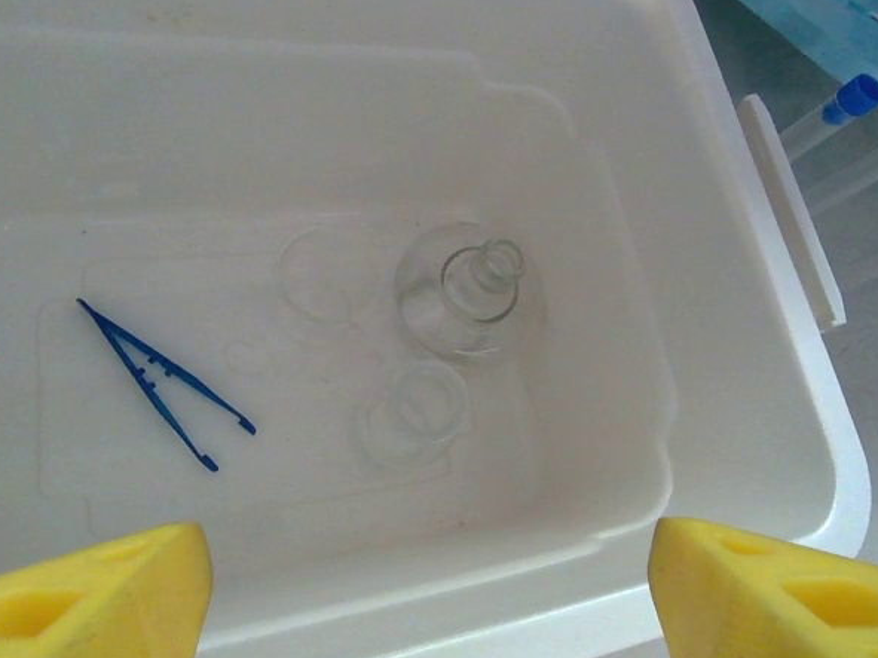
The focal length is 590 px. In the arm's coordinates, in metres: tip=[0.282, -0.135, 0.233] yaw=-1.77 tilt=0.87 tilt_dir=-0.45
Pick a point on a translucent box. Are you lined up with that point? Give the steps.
Translucent box: at (791, 343)
Going straight down, the gripper lands at: (300, 557)
Offset right in the image ≈ 0.131 m
Offset up in the image ≈ 0.061 m
Image right, in the arm's axes = (cos(yaw), sin(yaw)) = (cos(-1.77), sin(-1.77)) = (-0.198, -0.980)
Image up, in the arm's axes = (-sin(yaw), cos(yaw)) = (0.980, -0.198)
Move = offset right * image right + offset up * image up = 0.131 * (-0.198, -0.980) + 0.061 * (0.980, -0.198) = (0.034, -0.140) m
Target = tip + move = (0.282, -0.135) + (0.034, -0.140) = (0.316, -0.275) m
Length of the move = sqrt(0.034^2 + (-0.140)^2) = 0.144 m
Lined up (within 0.02 m)? 0.144 >= 0.02, so no
